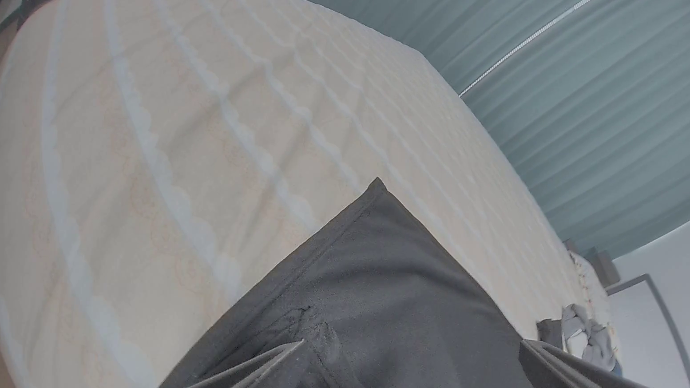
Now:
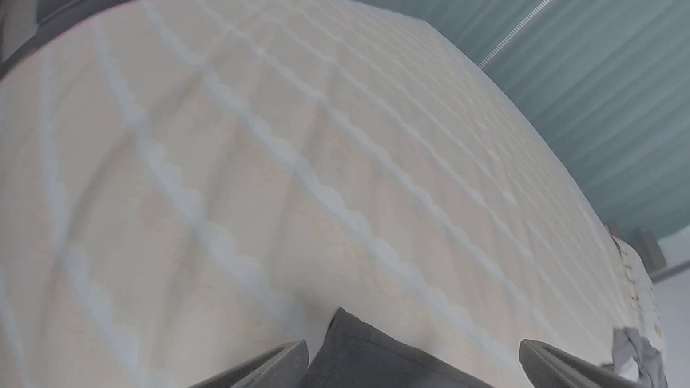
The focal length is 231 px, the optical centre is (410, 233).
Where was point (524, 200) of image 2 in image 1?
[483, 187]
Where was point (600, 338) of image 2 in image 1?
[548, 303]
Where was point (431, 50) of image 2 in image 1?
[423, 76]
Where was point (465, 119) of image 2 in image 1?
[443, 127]
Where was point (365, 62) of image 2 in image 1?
[380, 76]
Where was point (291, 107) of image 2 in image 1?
[343, 90]
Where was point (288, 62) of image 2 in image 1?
[337, 64]
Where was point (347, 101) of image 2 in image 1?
[372, 96]
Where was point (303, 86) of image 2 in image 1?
[347, 80]
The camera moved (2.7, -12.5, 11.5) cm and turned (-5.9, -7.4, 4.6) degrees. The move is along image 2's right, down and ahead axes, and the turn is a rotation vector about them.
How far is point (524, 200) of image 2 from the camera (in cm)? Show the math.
In image 1: (483, 187)
Lens distortion: too large to triangulate
Depth by eye ≈ 39.3 cm
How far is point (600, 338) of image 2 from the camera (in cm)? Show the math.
In image 1: (548, 303)
Lens distortion: too large to triangulate
Depth by eye ≈ 37.6 cm
